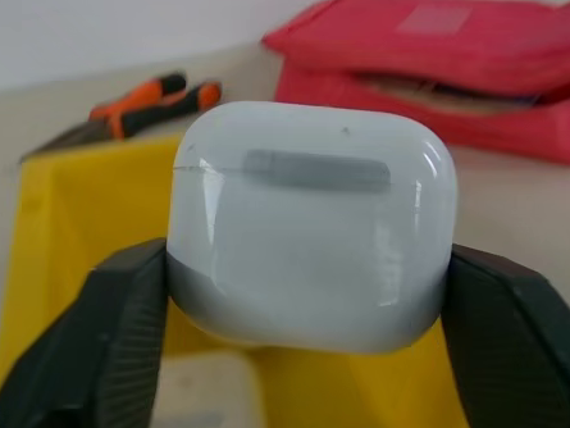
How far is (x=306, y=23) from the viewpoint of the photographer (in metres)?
0.40

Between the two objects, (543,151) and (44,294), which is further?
(543,151)

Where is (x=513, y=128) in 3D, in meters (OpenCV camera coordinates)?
(0.132, -0.050, 0.302)

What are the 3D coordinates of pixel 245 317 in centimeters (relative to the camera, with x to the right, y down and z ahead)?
(-0.7, 1.8, 9.0)

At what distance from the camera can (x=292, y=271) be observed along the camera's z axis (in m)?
0.09

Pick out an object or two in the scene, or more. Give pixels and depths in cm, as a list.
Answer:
- white case (311, 224): 8.7 cm

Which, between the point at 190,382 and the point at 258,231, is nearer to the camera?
the point at 258,231

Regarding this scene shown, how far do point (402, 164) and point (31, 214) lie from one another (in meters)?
0.13

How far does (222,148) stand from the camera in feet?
0.29

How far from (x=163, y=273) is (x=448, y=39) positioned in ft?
1.00

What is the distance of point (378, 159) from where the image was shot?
86 mm

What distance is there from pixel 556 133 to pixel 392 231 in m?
0.26

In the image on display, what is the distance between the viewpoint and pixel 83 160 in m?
0.18

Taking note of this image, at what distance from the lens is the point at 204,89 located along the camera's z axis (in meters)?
0.41

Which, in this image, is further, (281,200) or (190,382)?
(190,382)

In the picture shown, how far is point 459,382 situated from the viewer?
0.09 meters

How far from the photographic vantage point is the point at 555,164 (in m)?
0.32

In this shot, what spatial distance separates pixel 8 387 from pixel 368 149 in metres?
0.06
